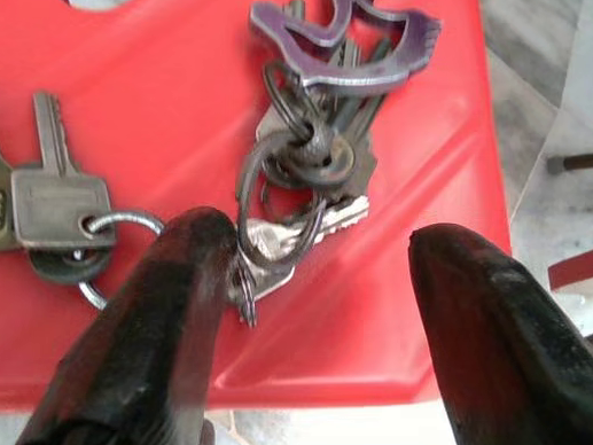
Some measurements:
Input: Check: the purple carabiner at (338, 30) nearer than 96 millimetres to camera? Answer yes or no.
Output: no
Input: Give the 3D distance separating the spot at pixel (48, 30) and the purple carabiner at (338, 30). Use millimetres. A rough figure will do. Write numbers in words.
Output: eighty-three millimetres
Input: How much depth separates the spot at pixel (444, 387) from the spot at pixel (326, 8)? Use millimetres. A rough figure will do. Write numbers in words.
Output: sixty-three millimetres
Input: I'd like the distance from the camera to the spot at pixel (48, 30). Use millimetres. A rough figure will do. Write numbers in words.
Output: one hundred thirty-one millimetres
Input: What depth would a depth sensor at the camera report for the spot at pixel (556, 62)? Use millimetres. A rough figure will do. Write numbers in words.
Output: seven hundred thirty-three millimetres
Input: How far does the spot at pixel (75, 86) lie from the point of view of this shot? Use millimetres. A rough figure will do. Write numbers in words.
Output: one hundred twenty-seven millimetres
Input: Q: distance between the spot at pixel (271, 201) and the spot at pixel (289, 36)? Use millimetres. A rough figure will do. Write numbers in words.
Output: forty-seven millimetres
